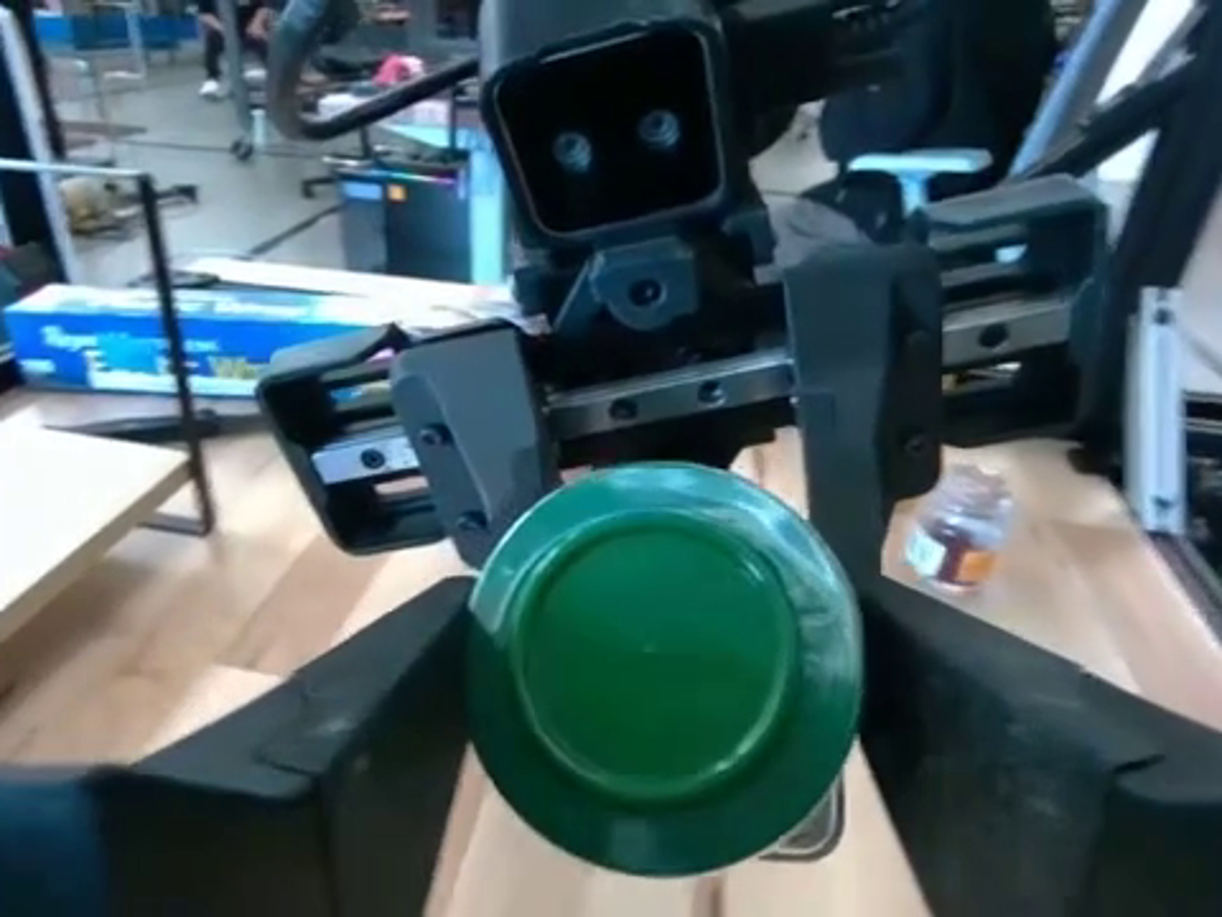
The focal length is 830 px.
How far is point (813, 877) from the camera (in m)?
0.28
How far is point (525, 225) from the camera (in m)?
0.18
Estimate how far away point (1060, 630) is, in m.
0.39
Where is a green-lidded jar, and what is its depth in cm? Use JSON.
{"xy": [668, 648], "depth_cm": 8.7}
